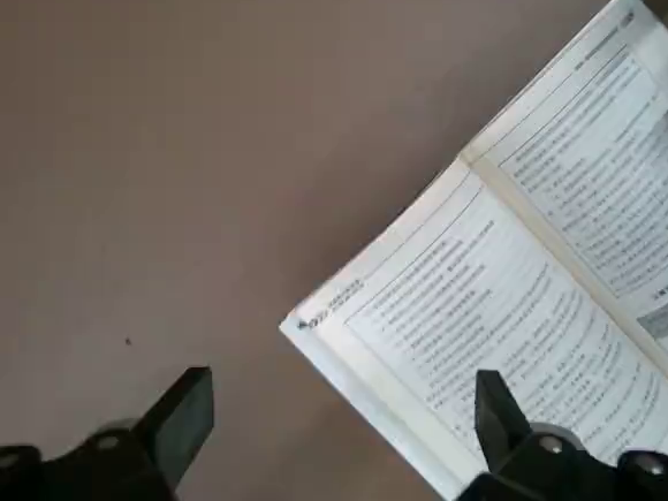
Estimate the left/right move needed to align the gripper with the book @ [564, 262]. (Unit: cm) 13.4cm right
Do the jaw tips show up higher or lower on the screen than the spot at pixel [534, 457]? higher
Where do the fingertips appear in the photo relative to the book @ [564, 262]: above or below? below
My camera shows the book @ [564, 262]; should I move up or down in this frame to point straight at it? up
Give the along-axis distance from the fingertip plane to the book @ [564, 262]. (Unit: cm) 14.3cm
